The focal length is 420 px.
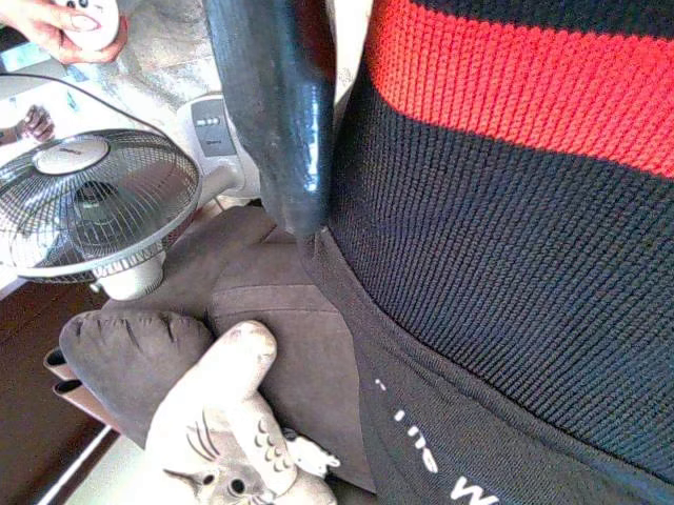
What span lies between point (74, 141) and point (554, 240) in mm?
671

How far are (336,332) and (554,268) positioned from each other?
487 mm

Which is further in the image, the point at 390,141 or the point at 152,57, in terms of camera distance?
the point at 152,57

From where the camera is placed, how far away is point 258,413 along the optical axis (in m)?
0.61

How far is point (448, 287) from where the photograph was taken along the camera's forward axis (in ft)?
0.24

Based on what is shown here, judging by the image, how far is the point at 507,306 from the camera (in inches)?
2.78

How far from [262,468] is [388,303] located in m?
0.63

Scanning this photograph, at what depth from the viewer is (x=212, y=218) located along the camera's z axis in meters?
0.85

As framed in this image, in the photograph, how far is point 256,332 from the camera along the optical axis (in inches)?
21.85

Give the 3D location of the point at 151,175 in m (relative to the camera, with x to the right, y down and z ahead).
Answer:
(-0.278, -0.124, 0.616)

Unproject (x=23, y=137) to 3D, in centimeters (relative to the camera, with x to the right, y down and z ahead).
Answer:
(-78.1, -30.0, 102.1)

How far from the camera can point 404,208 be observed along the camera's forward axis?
7.0cm

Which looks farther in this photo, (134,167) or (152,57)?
(152,57)

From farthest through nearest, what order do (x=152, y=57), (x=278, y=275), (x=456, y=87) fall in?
(x=152, y=57) → (x=278, y=275) → (x=456, y=87)

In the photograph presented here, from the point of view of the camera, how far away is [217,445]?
56.8 cm

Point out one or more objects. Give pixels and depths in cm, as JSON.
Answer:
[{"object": "fan", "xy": [90, 194], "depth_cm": 58.2}]

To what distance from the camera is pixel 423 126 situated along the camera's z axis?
0.209 feet
